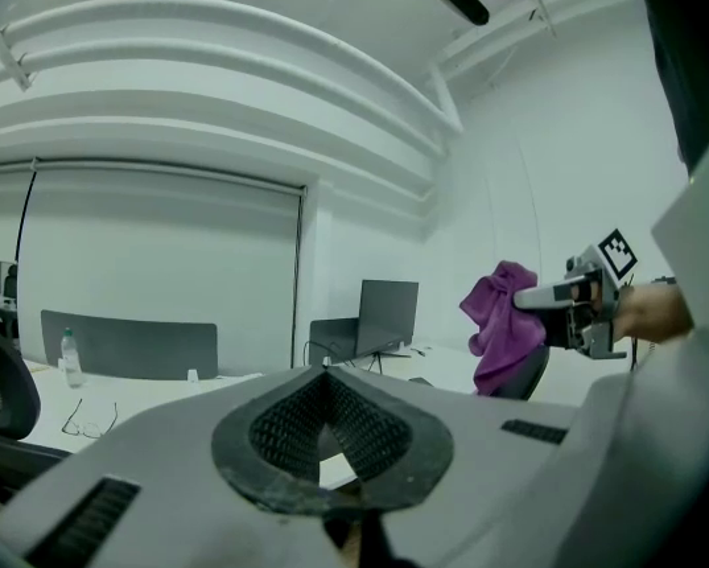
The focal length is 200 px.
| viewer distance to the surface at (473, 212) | 139 centimeters. |
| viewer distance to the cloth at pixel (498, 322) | 25 centimeters. |
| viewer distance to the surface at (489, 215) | 130 centimeters. |
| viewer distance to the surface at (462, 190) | 143 centimeters. |
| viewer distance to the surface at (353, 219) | 118 centimeters. |
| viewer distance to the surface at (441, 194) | 155 centimeters. |
